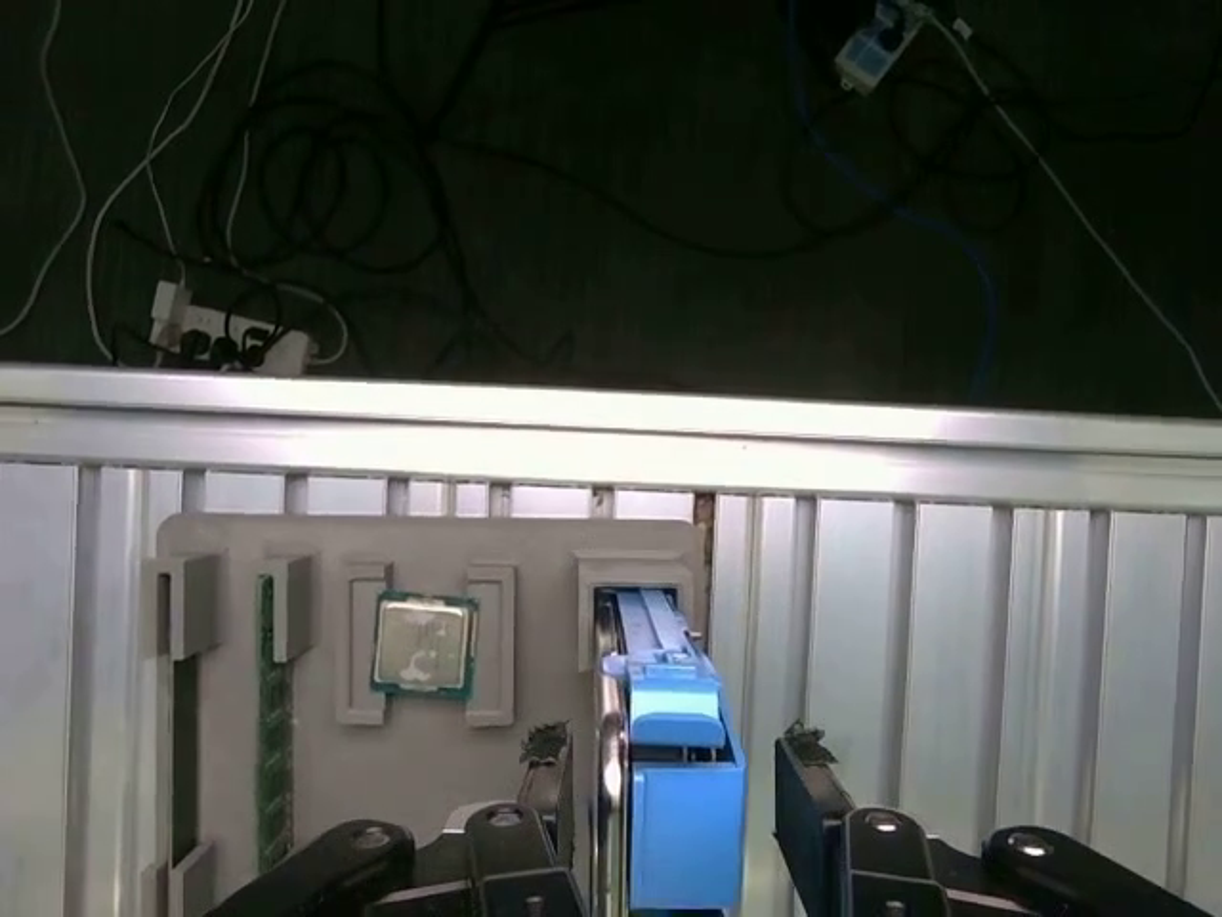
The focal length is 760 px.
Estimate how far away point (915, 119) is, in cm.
110.9
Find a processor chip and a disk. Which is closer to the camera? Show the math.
Processor chip: at (422, 646), depth ≈ 27.2 cm
Disk: at (676, 791), depth ≈ 13.4 cm
Comparison: 13.4 < 27.2
Closer: disk
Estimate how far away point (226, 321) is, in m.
1.071
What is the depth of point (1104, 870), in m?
0.097
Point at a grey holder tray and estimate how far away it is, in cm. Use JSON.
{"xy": [514, 554], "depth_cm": 28.5}
